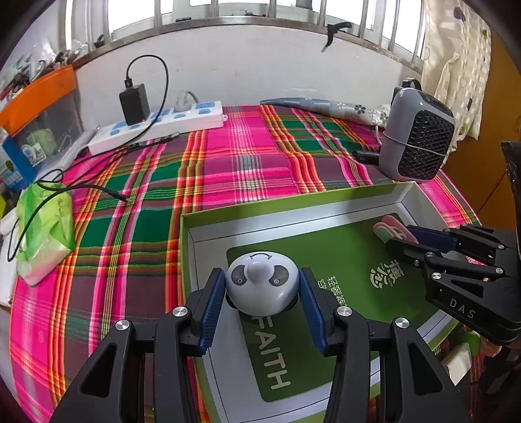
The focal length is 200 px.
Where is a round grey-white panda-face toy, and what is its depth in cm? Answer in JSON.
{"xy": [262, 283], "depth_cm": 10.7}
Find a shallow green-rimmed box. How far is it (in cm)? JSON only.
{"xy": [292, 198], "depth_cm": 14.8}
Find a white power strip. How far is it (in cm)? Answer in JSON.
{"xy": [162, 124], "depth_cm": 26.2}
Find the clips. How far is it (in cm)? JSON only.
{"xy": [389, 224], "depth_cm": 16.1}
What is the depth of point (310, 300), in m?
0.089
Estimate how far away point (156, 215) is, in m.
0.174
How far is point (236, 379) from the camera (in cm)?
9.6
